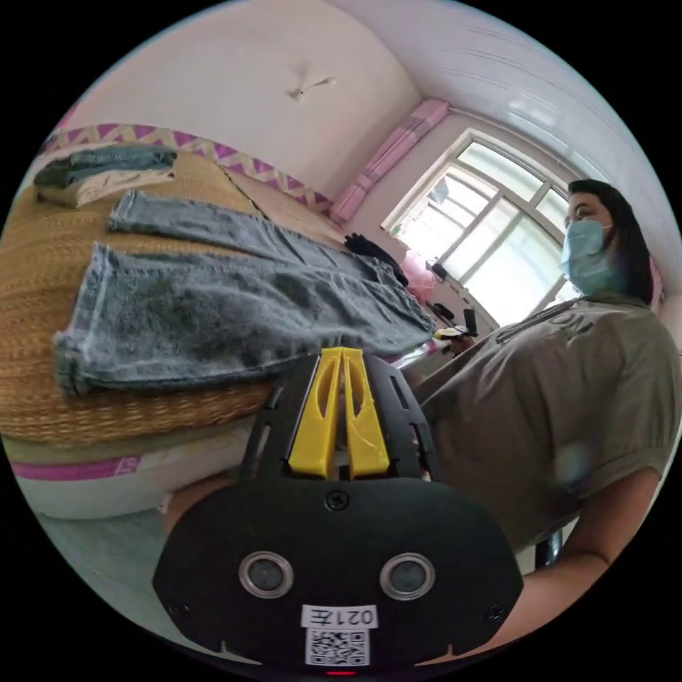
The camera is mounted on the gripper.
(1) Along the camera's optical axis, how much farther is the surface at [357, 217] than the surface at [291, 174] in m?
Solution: ~0.62 meters
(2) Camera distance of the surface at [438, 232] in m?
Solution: ~2.37 meters
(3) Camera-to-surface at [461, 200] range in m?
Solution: ~2.11 meters
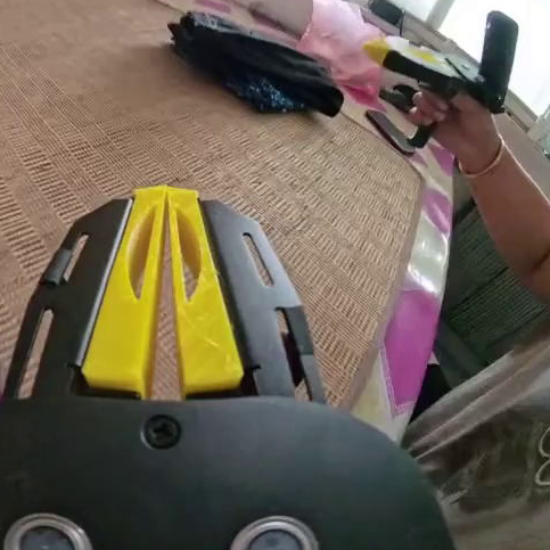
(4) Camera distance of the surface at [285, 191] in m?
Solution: ~0.66 meters
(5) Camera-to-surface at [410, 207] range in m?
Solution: ~0.93 meters
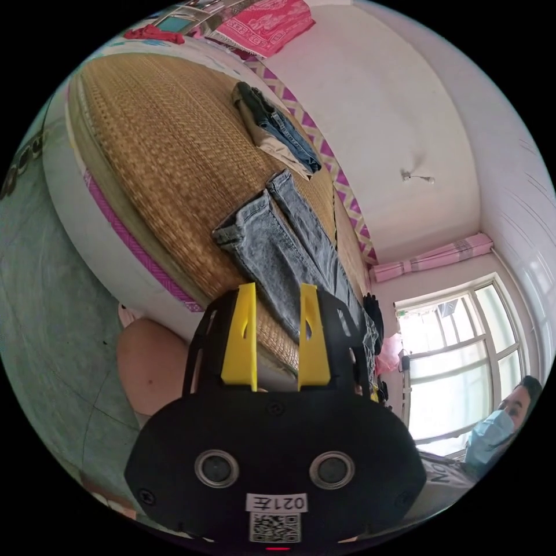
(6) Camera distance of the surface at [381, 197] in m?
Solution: ~2.25 meters
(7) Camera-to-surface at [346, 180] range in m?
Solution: ~2.24 meters
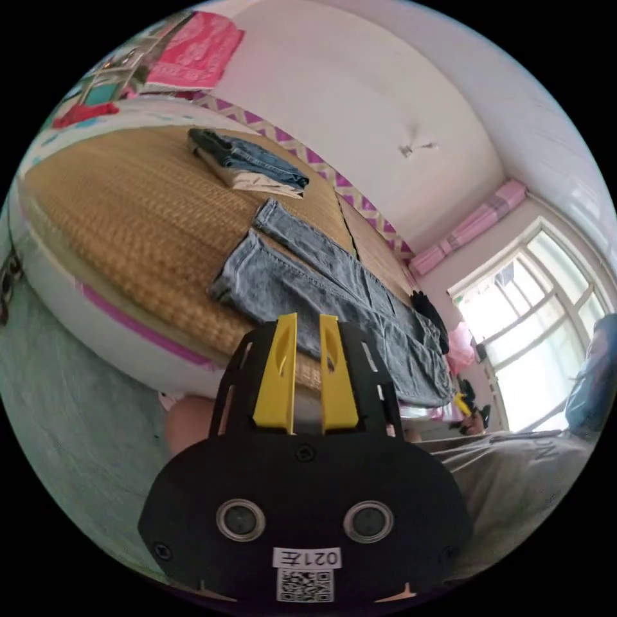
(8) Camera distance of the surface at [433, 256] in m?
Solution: ~2.61 meters
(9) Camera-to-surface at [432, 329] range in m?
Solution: ~1.18 meters
